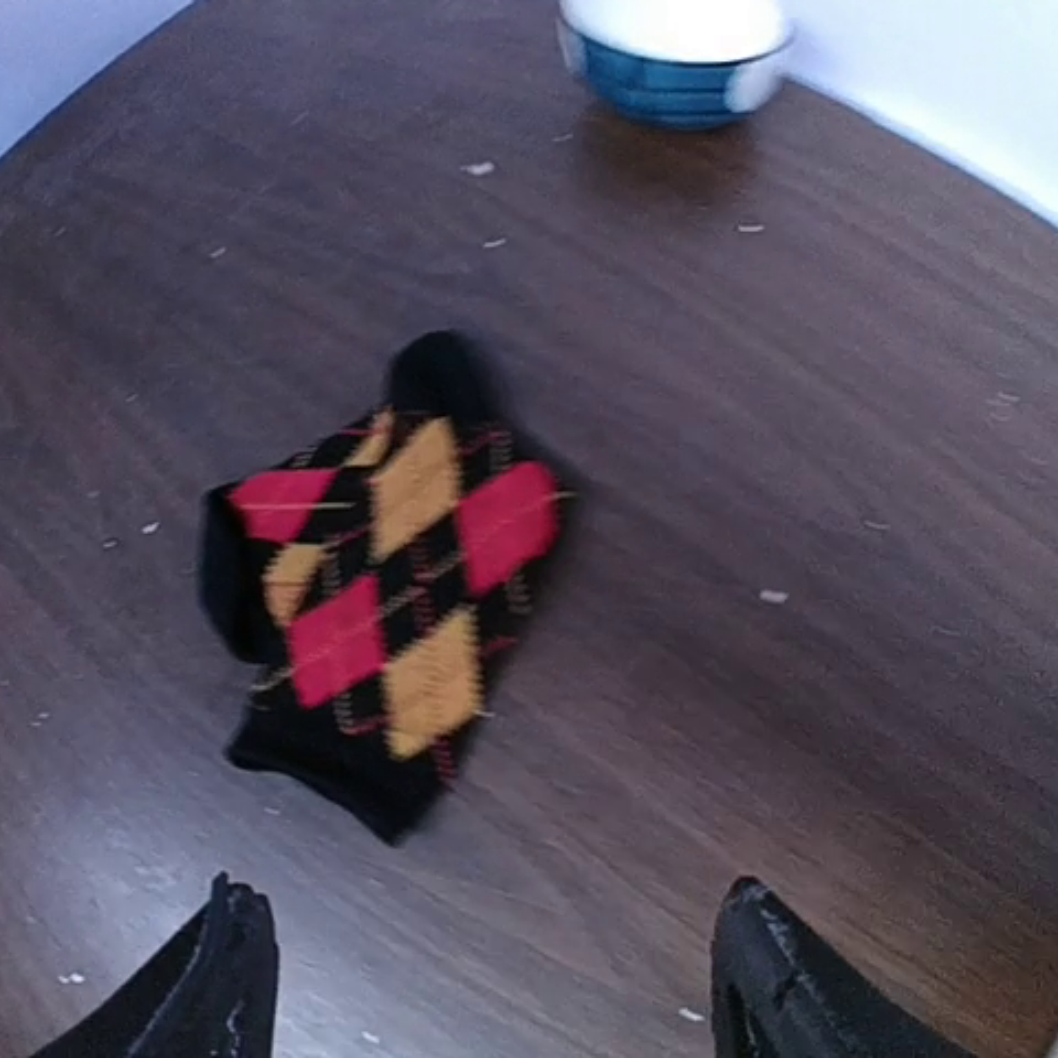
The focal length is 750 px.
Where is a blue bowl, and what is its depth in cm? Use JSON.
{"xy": [666, 93], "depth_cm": 30.4}
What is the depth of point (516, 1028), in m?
0.213
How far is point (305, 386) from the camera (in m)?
0.314
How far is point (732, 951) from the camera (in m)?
0.084
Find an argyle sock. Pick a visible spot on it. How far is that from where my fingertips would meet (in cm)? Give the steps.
Where the fingertips would meet: at (490, 924), depth ≈ 9.2 cm
Argyle sock: at (375, 563), depth ≈ 26.9 cm
Ahead = object depth − fingertip depth = 26.9 − 9.2 = 17.7 cm
Right of the fingertips ≈ -3.9 cm
Down from the fingertips ≈ -4.0 cm
Straight-line distance = √(ahead² + right² + down²) = √(17.7² + (-3.9)² + (-4.0)²) = 18.6 cm
